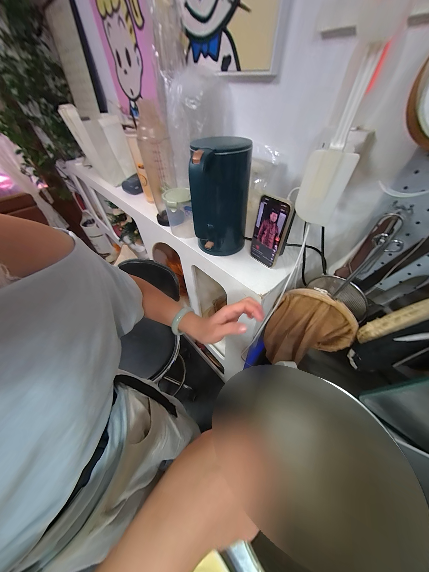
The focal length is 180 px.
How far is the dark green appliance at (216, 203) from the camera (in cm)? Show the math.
Edge pixels: (223, 136), (215, 256)
Physical span ≈ 28.4 cm
Span in pixels = √((223 - 215)² + (256 - 136)²) = 120 px
Distance from the camera = focal length · physical span / span in pixels = 180 · 28.4 / 120 = 42.6 cm
